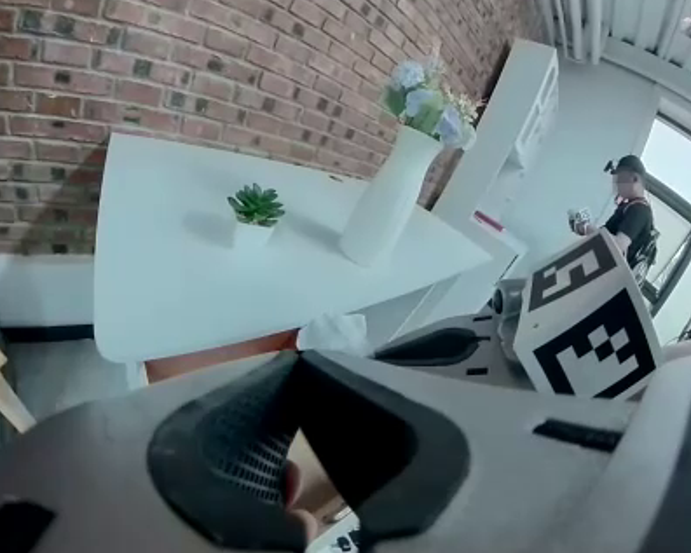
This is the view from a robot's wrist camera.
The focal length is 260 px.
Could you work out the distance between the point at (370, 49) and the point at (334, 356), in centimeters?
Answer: approximately 103.3 centimeters
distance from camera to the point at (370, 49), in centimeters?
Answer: approximately 72.6 centimeters
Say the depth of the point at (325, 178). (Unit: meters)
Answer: approximately 0.892 meters
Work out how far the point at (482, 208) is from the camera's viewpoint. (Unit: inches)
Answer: approximately 81.4 inches
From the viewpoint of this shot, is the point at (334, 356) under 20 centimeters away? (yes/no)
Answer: yes
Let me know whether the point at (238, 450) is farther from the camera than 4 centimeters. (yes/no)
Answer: yes
